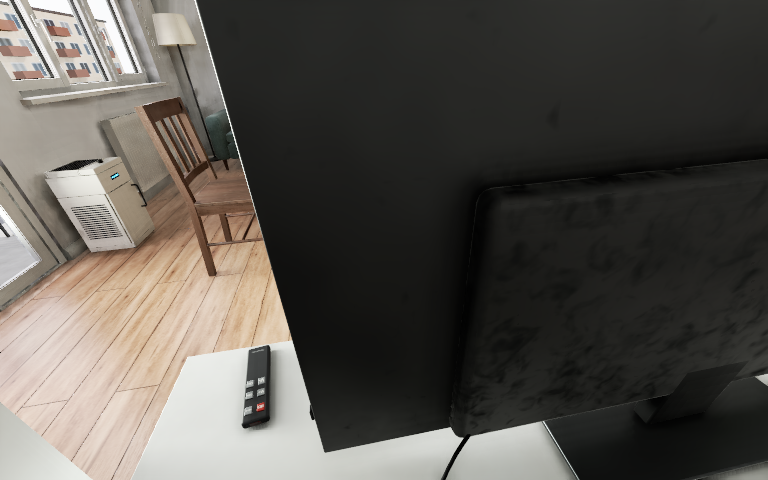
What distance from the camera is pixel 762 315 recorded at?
410mm

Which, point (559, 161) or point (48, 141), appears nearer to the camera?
point (559, 161)

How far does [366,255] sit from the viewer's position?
29.8cm

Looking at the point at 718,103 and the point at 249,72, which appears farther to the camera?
the point at 718,103

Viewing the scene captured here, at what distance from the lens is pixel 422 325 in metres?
0.36

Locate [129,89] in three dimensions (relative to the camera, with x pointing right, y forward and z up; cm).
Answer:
(-226.5, 269.2, 133.9)

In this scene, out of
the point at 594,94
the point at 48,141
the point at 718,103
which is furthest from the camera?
the point at 48,141

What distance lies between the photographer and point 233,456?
0.53m

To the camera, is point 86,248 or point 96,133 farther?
point 96,133

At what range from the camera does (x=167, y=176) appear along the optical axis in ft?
10.55

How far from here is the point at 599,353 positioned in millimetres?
390

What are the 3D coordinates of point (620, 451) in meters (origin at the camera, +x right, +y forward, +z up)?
(0.391, 0.500, -0.350)

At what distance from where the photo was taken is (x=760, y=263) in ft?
1.15

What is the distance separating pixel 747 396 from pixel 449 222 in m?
0.75

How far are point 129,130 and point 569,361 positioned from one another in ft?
11.21

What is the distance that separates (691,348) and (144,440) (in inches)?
56.89

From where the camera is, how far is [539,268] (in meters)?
0.29

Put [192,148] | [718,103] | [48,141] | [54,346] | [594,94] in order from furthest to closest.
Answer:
[48,141] → [192,148] → [54,346] → [718,103] → [594,94]

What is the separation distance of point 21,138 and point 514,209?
2754 millimetres

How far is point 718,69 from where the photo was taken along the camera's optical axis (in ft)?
0.86

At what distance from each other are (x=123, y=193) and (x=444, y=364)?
247.8cm

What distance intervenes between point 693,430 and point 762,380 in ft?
0.79

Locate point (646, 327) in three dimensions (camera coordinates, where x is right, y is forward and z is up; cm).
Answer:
(32.8, 37.8, -10.9)
